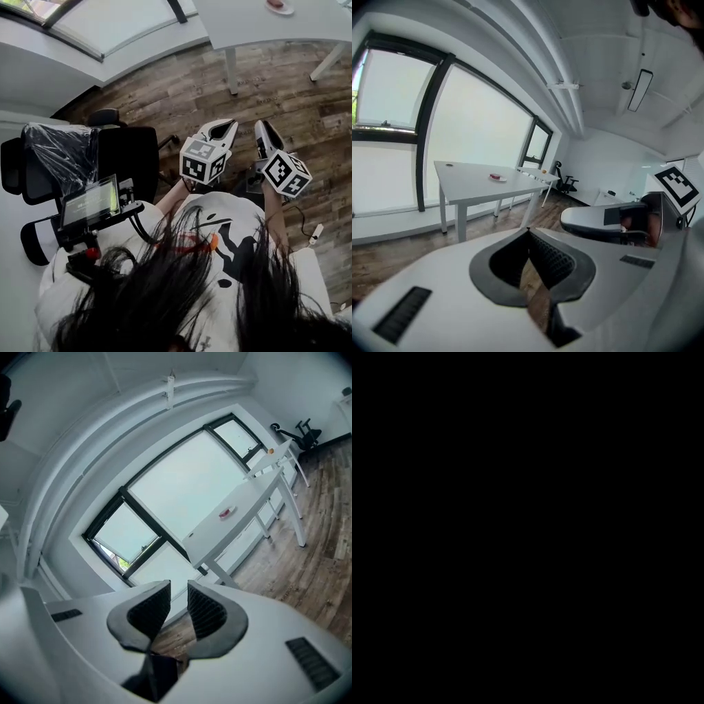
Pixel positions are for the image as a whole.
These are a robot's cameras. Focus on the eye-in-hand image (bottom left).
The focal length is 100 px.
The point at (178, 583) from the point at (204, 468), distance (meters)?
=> ~1.779 m
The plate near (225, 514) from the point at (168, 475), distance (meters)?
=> ~1.044 m
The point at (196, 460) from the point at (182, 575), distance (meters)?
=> ~1.719 m
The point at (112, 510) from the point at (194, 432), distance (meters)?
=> ~1.698 m
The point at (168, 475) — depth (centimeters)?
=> ~135.9 cm
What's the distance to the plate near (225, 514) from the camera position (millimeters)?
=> ~670 mm
